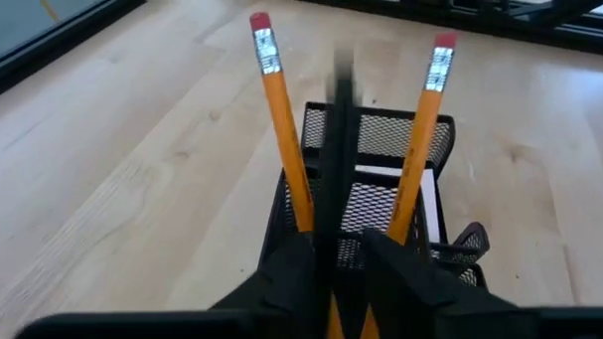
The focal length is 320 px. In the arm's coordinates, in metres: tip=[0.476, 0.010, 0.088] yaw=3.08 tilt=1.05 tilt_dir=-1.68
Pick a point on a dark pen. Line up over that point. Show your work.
Dark pen: at (337, 169)
Spot straight below the gripper: (334, 238)
Offset right in the image ≈ 0.001 m
Offset up in the image ≈ 0.019 m
Image right, in the arm's axes = (cos(yaw), sin(yaw)) = (cos(3.08), sin(3.08)) = (-0.998, 0.062)
Image up, in the arm's axes = (-sin(yaw), cos(yaw)) = (-0.062, -0.998)
Move = offset right × image right + offset up × image up = 0.001 × (-0.998, 0.062) + 0.019 × (-0.062, -0.998) = (-0.002, -0.019) m
New position = tip + move = (0.476, 0.010) + (-0.002, -0.019) = (0.474, -0.009) m
Length of the move = √((-0.002)² + (-0.019)²) = 0.019 m
Lined up before the move (within 0.02 m)? 0.019 < 0.02, so yes
